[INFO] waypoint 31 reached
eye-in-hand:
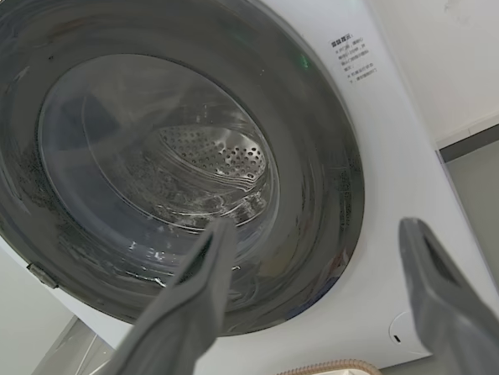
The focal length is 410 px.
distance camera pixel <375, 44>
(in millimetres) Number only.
392

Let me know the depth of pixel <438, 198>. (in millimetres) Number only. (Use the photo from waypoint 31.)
458

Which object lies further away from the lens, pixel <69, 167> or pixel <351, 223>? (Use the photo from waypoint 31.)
pixel <69, 167>

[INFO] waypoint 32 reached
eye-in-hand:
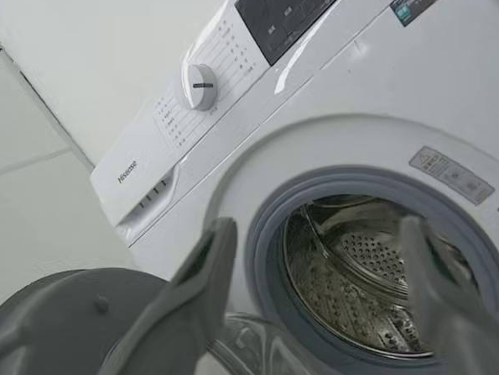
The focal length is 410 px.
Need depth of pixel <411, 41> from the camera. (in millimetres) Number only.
363

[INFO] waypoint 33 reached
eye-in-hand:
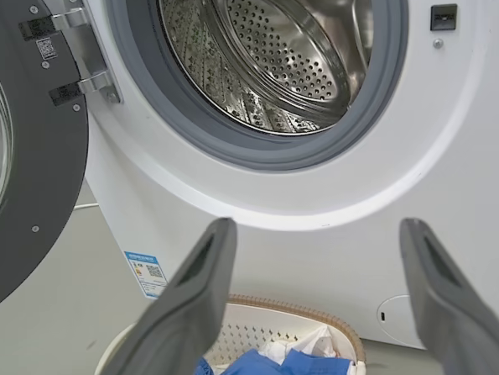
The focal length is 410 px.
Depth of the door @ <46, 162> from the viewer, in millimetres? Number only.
538

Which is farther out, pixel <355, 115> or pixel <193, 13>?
pixel <193, 13>

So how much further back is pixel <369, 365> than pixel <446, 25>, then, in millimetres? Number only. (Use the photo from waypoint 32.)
242

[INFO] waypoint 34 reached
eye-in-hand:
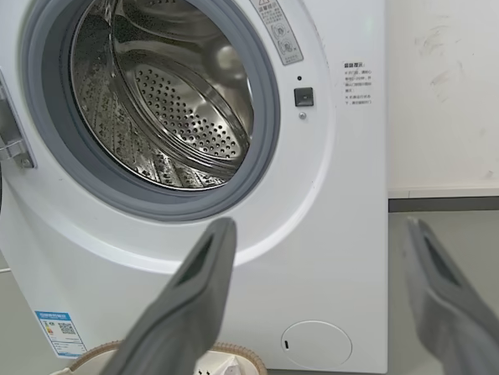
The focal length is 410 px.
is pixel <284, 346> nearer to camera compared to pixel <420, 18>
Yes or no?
yes

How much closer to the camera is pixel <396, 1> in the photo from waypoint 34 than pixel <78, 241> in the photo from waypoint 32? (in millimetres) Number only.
506

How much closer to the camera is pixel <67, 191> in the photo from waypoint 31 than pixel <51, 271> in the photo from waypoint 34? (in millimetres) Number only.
106

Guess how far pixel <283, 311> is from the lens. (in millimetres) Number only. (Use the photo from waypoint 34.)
625

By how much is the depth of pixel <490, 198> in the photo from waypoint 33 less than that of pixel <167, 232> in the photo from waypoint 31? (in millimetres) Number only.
239

